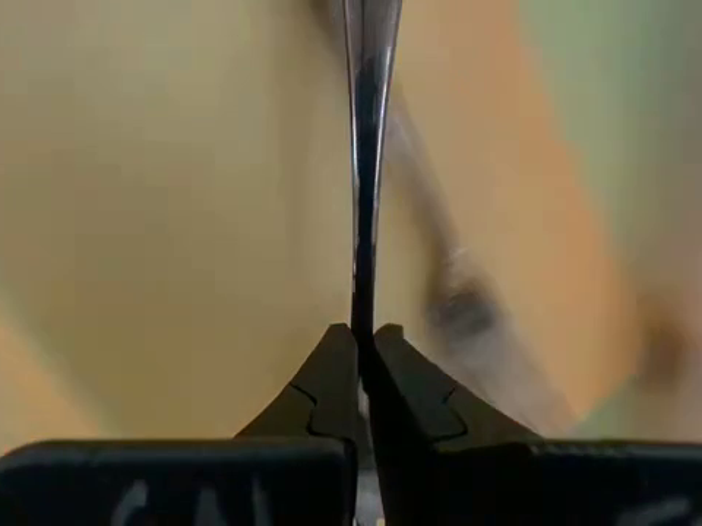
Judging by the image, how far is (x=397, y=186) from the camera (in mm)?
162

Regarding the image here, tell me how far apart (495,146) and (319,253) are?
0.08 meters

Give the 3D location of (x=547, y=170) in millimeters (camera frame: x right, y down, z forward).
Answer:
(73, -35, 185)

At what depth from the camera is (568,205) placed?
7.51 inches

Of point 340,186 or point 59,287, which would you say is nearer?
point 59,287

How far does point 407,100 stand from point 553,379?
0.412ft

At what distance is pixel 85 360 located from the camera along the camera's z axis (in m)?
0.13

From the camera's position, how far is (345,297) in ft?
0.52

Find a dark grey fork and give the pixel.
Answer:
(366, 162)

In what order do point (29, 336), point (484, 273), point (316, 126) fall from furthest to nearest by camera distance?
point (484, 273)
point (316, 126)
point (29, 336)

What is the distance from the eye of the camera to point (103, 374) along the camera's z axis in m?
0.13

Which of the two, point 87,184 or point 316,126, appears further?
point 316,126

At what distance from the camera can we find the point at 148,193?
13.2 cm

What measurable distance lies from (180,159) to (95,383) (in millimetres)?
69

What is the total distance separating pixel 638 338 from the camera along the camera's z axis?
20.0 centimetres

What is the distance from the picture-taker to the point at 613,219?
0.623ft

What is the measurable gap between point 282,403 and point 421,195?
113 millimetres

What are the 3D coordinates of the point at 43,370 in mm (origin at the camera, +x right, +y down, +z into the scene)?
(-86, 30, 125)
